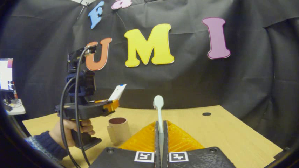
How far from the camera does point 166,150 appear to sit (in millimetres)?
81

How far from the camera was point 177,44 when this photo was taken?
0.652 m

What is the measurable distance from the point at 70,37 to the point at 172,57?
124.7cm

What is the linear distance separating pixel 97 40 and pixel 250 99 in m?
1.357

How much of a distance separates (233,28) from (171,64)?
0.499 meters

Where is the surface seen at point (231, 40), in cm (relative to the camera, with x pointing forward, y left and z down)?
(49.7, -49.5, -29.2)

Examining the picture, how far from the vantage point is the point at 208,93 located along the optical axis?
2.168 feet

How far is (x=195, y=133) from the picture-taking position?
402mm

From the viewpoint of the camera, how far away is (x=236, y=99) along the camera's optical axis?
1.868 feet

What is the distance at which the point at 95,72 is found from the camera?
93.4 centimetres

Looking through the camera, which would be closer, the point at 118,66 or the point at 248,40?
the point at 248,40

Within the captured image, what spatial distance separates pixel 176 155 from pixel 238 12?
2.938 ft

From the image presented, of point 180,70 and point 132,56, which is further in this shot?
point 132,56

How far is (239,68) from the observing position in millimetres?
523

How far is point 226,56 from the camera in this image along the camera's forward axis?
53.5 cm

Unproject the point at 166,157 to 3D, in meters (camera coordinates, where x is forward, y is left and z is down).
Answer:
(0.071, -0.010, 0.067)
